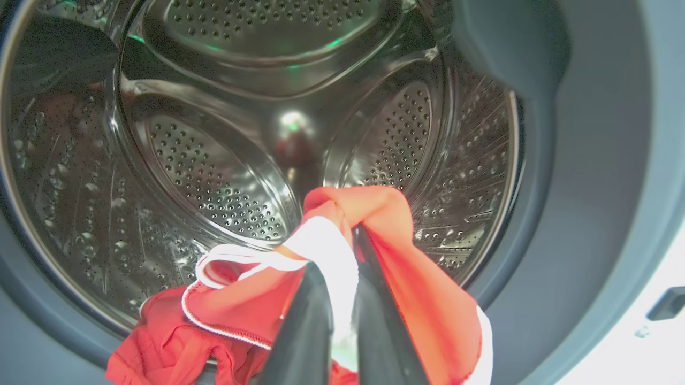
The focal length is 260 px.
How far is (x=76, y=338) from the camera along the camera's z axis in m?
0.174

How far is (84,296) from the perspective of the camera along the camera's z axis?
0.661 ft

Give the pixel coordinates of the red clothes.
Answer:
[422,299]

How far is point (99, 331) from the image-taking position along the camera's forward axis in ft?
0.628

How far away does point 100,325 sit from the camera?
19.6cm

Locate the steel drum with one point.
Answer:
(224, 176)
